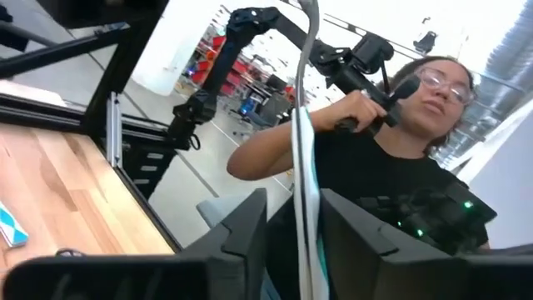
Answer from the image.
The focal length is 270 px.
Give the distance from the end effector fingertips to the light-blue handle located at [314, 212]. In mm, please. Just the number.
13
